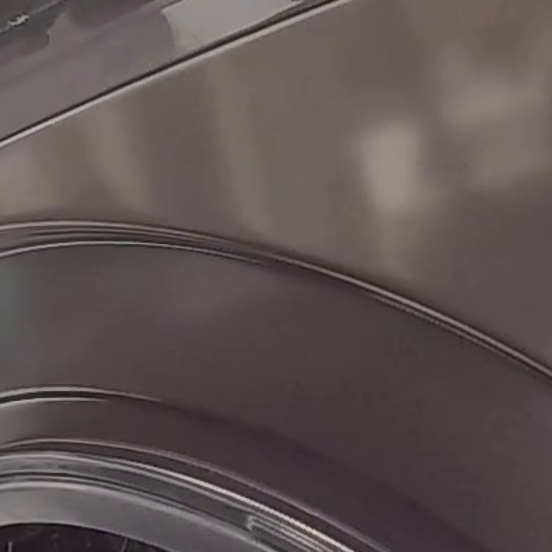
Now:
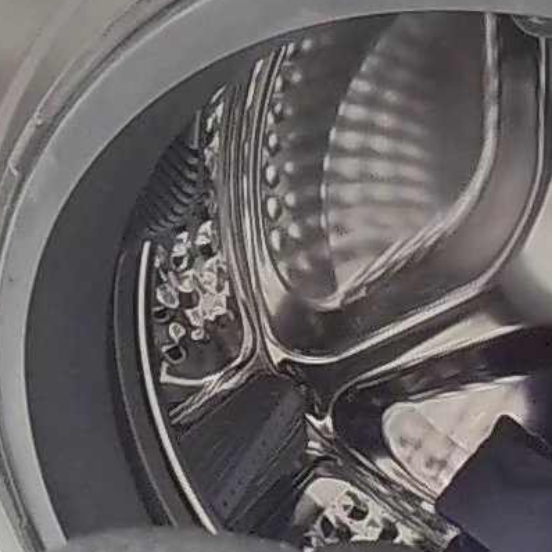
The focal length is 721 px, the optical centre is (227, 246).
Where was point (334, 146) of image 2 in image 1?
hidden
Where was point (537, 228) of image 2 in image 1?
hidden
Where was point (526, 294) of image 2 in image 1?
hidden
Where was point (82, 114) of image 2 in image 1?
out of view
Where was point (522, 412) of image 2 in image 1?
out of view
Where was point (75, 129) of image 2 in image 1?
out of view
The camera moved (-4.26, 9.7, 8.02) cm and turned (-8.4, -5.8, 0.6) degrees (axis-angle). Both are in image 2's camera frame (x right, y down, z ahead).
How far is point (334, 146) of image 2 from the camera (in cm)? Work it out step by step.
In image 1: hidden, so can't triangulate
Estimated depth: about 48.1 cm
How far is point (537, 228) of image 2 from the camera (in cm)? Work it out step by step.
In image 1: hidden, so can't triangulate
Estimated depth: about 39.4 cm
